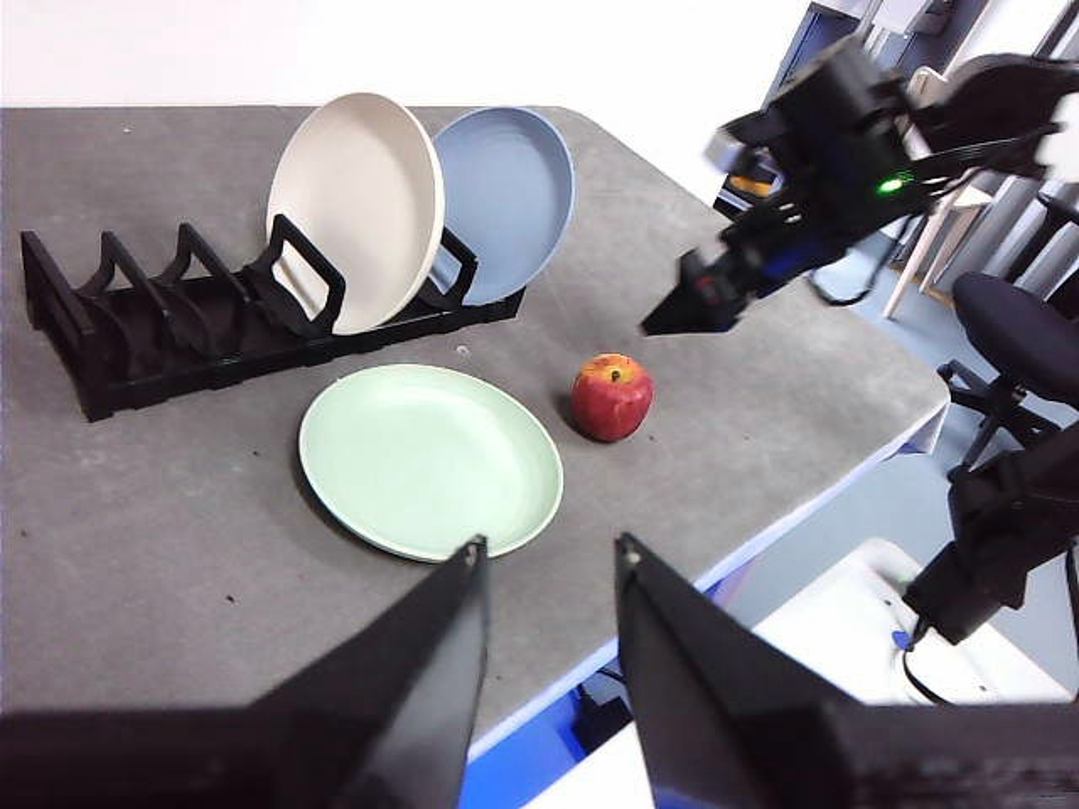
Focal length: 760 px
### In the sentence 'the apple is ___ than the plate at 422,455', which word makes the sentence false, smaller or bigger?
bigger

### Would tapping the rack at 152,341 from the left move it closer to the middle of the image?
yes

